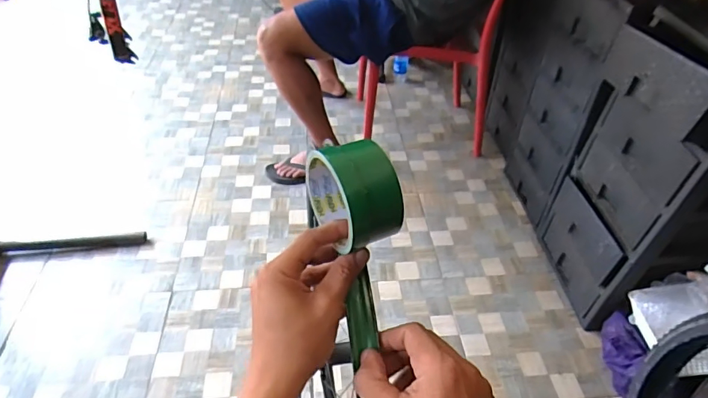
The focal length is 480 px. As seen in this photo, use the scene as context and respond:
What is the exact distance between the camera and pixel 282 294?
363mm

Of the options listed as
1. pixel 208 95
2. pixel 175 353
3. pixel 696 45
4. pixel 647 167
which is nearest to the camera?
pixel 696 45

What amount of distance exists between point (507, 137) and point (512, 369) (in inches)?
41.00

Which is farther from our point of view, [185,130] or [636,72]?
[185,130]

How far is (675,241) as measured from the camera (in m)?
1.099

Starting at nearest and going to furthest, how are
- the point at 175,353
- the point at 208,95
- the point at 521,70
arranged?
the point at 175,353, the point at 521,70, the point at 208,95

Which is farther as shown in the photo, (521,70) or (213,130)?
(213,130)

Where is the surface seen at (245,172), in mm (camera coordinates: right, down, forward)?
(-415, -100, 1818)

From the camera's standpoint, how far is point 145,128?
6.626ft

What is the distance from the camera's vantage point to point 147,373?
3.921 ft

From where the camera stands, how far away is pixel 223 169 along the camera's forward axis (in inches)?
72.02

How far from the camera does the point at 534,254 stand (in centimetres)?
153.4

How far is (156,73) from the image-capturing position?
7.783ft

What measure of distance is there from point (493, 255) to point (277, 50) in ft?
3.198

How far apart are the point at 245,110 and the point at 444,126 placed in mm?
895

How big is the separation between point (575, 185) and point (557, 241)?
7.91 inches

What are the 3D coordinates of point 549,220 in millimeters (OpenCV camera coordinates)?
(626, 70, 1523)

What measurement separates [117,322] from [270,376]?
3.800 ft

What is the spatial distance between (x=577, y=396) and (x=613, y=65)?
32.20 inches

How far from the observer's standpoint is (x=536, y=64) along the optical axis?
62.04 inches

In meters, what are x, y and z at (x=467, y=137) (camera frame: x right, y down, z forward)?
(0.486, -0.264, 2.037)

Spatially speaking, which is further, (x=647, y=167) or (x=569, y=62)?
(x=569, y=62)

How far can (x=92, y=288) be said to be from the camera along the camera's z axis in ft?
4.595
